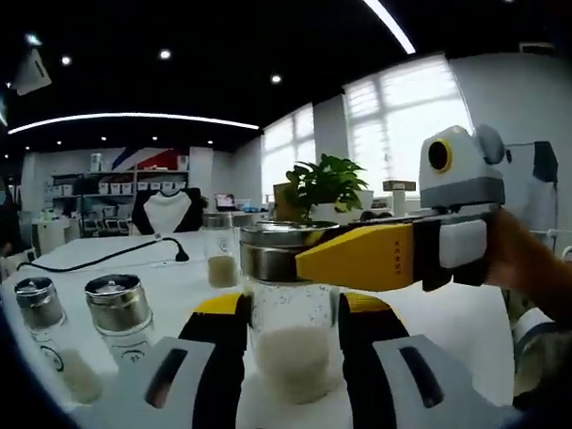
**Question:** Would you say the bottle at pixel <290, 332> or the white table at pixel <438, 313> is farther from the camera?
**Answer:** The white table

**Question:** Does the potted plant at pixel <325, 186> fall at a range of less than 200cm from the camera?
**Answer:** Yes

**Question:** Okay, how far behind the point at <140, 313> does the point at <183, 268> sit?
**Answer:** 30.3cm

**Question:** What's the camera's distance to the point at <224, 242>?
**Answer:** 30.3cm

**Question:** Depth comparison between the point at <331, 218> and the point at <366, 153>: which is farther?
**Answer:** The point at <366, 153>

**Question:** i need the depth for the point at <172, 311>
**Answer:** 20.6cm

